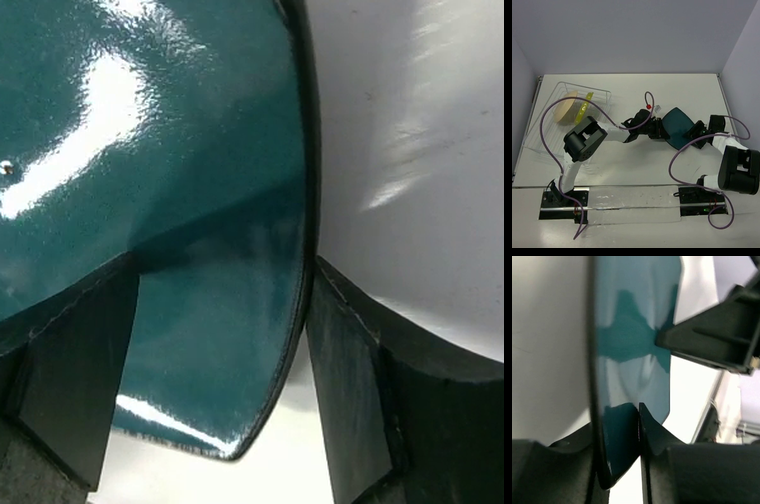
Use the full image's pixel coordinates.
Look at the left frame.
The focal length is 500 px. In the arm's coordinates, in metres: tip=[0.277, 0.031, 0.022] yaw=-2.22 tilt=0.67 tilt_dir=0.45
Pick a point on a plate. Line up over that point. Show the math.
Plate: pixel (50, 92)
Going straight down, the gripper lands at: (219, 265)
Offset right in the picture ≈ -0.040 m
Offset up in the picture ≈ 0.051 m
Picture right, in the arm's axes = (cos(yaw), sin(yaw)) = (cos(-2.22), sin(-2.22)) = (-0.605, -0.797)
Picture up, in the arm's axes = (-sin(yaw), cos(yaw)) = (0.797, -0.605)
Move = offset right * picture right + offset up * picture up = -0.040 * (-0.605, -0.797) + 0.051 * (0.797, -0.605) = (0.065, 0.001) m
New position = tip + move = (0.277, 0.031) + (0.065, 0.001) = (0.342, 0.032) m
Length of the move = sqrt(0.065^2 + 0.001^2) = 0.065 m
Lined up to begin with (within 0.02 m)? 0.065 >= 0.02, so no
